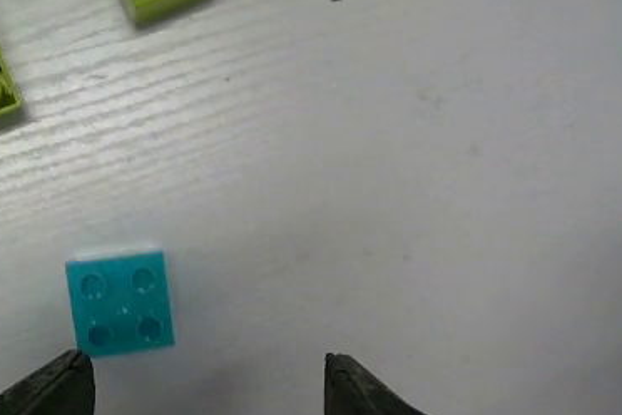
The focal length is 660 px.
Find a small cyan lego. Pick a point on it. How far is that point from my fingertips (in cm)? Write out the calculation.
Where the fingertips would meet: pixel (206, 368), depth ~ 14.9 cm
Small cyan lego: pixel (121, 302), depth ~ 21.1 cm
Forward = object depth - fingertip depth = 21.1 - 14.9 = 6.2 cm
Right of the fingertips ~ -3.0 cm
Down from the fingertips ~ -1.4 cm
Straight-line distance = sqrt(forward**2 + right**2 + down**2) = sqrt(6.2**2 + (-3.0)**2 + (-1.4)**2) = 7.0 cm
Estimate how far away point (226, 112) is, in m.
0.229
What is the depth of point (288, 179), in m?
0.236
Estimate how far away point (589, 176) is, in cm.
25.7
